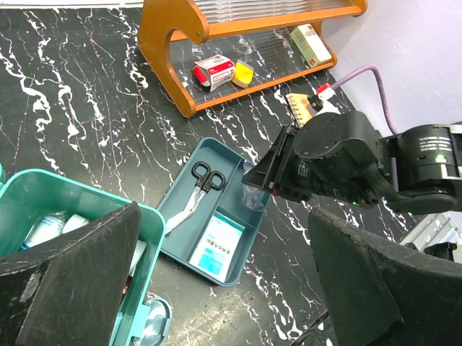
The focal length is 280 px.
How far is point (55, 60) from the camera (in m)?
0.468
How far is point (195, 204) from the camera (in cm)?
46.2
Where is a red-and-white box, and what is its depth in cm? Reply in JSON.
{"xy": [214, 71], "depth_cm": 55.3}
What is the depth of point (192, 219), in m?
0.451
